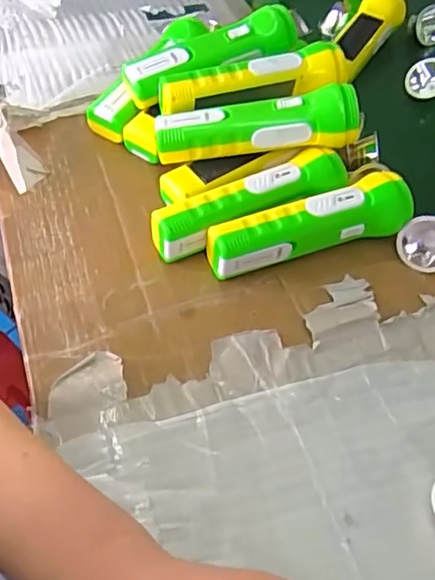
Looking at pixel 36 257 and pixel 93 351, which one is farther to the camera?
pixel 36 257

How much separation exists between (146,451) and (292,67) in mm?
319

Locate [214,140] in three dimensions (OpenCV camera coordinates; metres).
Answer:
(-0.002, -0.117, 0.462)

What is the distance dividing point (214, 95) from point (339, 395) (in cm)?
25.0

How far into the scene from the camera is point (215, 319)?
17.28 inches

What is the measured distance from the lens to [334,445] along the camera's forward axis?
39.0cm

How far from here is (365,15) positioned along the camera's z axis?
0.61m

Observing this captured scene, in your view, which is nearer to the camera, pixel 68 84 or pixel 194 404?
pixel 194 404

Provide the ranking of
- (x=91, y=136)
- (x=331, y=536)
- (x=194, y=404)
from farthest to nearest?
(x=91, y=136)
(x=194, y=404)
(x=331, y=536)

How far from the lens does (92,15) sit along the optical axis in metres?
0.64

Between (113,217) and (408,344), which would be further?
(113,217)

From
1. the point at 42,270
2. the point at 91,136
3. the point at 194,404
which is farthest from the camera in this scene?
the point at 91,136

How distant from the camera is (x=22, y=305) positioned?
0.43 metres

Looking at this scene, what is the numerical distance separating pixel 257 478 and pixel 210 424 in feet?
0.14

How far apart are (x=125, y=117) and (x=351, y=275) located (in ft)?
0.77

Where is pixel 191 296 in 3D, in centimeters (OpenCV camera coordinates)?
(-2.0, 0.4, 44.9)

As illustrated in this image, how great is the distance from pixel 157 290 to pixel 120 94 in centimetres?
18.9

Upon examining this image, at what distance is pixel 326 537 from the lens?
1.173ft

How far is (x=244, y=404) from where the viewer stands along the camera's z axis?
0.40m

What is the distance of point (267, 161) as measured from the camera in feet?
1.57

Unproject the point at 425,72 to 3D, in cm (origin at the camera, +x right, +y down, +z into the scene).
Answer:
(19.8, -20.9, 57.7)

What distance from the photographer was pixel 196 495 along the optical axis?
14.21 inches

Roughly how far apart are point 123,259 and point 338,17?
0.37 metres
